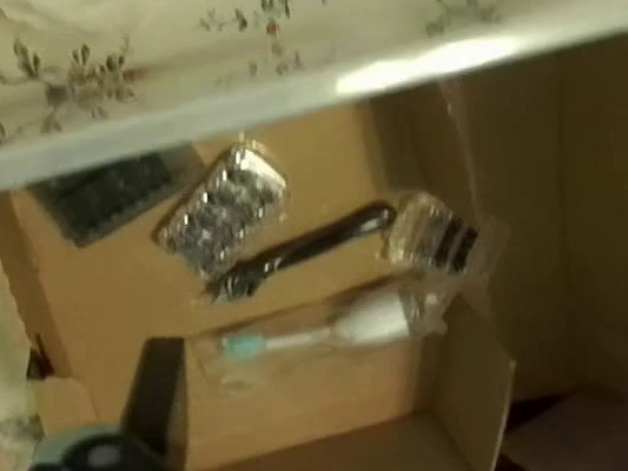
How distant is point x=53, y=42 from point x=127, y=60?
A: 4.4 cm
B: 8.6 cm
C: 17.0 cm
D: 2.2 cm
Answer:
A
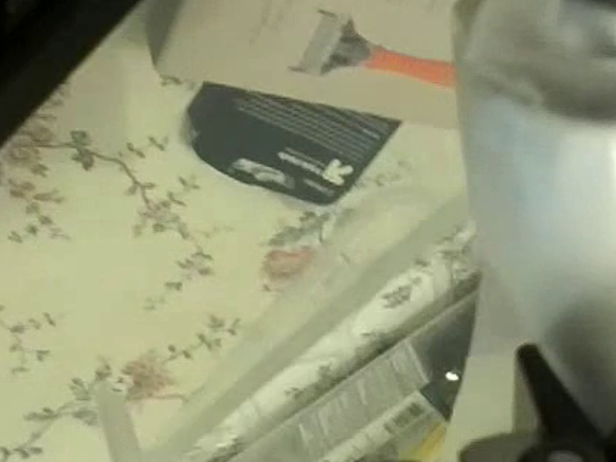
How distant is point x=369, y=361 from point x=134, y=81?
A: 62.6 cm
B: 136.4 cm
C: 28.7 cm
Answer:
C
